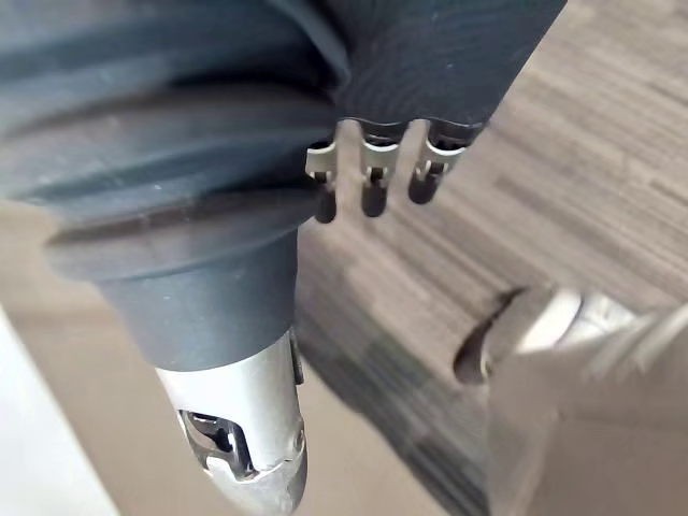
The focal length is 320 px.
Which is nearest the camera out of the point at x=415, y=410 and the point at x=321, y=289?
The point at x=415, y=410.
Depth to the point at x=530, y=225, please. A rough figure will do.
527 millimetres.
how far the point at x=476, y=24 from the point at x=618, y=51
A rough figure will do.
715 millimetres.
